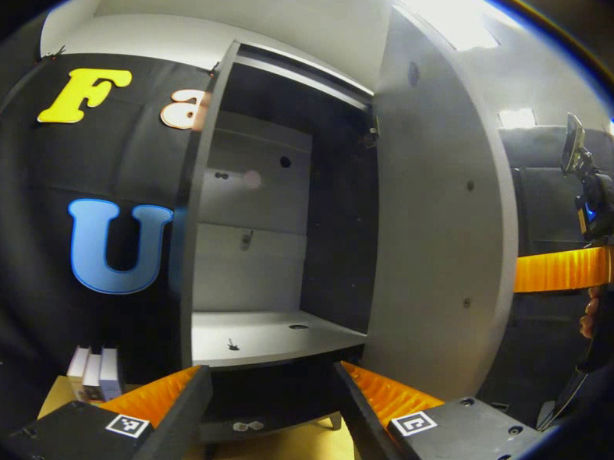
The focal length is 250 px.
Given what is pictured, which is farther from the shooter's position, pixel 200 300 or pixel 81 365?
pixel 200 300

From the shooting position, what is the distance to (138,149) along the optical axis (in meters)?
0.612

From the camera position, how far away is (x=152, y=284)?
594 mm

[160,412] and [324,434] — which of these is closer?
[160,412]

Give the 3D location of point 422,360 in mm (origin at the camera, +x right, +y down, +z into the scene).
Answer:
(213, 248, 347)

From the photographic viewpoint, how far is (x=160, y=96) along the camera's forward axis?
0.672 metres

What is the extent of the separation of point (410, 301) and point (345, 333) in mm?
172

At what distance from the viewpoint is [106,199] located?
0.535 metres

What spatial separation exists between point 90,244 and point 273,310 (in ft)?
1.868

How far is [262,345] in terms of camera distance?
38.1 centimetres

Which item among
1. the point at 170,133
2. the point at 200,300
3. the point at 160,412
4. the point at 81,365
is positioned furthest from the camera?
the point at 170,133

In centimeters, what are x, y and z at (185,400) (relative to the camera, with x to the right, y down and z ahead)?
(-5.6, 9.5, 8.4)

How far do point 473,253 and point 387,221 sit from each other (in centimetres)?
19.2

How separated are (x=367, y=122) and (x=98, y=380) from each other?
818 mm

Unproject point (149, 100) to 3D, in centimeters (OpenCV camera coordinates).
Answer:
(-52.3, -54.2, 64.1)

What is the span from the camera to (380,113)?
506 millimetres

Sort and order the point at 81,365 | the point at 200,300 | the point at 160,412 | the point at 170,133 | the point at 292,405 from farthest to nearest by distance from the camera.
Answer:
the point at 170,133 → the point at 200,300 → the point at 292,405 → the point at 81,365 → the point at 160,412

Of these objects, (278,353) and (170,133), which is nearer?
(278,353)

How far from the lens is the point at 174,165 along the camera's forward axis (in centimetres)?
68.4

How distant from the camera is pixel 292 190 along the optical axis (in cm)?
71.6

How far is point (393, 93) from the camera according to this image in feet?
1.542

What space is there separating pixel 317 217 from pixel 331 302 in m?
0.269

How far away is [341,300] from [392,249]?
200 millimetres
